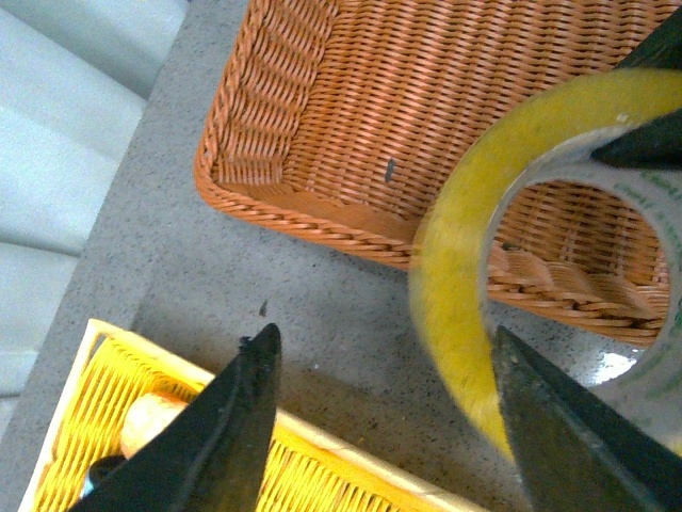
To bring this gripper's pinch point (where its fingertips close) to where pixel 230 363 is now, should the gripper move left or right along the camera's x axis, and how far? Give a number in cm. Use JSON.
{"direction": "left", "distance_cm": 3.2}

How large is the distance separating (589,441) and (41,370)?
46.8 cm

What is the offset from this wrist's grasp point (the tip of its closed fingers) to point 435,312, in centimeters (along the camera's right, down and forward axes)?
(1.4, -0.6, 0.9)

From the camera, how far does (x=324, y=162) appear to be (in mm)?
314

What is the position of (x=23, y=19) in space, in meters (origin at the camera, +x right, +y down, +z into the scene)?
(-0.249, -0.190, 0.332)

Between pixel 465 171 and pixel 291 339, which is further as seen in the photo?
pixel 291 339

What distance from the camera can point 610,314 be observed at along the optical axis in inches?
7.33

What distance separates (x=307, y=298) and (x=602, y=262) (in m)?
0.189

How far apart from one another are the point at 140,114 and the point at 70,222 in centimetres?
12.4

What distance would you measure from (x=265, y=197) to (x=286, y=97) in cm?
8.7

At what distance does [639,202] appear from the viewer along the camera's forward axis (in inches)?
5.71

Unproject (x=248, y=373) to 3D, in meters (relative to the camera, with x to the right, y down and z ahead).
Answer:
(-0.017, 0.021, 0.079)

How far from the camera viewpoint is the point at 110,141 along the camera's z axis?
40.3cm

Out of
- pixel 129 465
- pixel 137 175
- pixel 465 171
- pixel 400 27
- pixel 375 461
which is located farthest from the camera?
pixel 137 175

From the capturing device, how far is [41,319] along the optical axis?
0.394 m

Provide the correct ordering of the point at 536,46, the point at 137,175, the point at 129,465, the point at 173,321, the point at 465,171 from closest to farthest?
the point at 129,465 → the point at 465,171 → the point at 536,46 → the point at 173,321 → the point at 137,175

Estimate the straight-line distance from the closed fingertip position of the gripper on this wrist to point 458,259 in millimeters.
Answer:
30

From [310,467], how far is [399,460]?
0.058 meters

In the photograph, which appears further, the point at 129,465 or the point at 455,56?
the point at 455,56

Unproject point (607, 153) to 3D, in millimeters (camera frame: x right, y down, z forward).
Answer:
(79, -32, 124)

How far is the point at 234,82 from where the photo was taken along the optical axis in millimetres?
290

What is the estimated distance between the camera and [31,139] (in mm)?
342

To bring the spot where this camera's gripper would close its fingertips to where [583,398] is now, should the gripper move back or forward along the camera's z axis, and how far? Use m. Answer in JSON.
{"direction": "back", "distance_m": 0.027}

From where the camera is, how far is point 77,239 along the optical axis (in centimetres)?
41.0

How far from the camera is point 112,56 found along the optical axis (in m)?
0.396

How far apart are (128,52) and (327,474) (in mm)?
414
